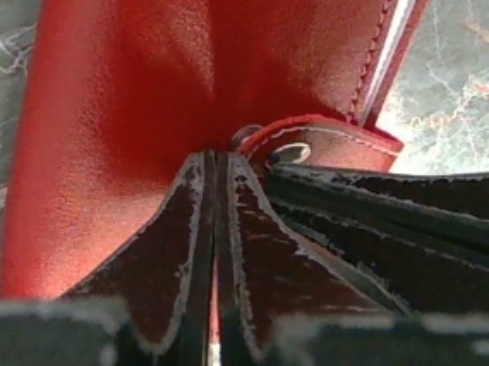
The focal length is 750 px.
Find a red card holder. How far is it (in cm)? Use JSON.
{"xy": [232, 0], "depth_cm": 13.6}
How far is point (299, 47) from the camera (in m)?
0.146
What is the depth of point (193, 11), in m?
0.134
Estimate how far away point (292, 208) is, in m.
0.135
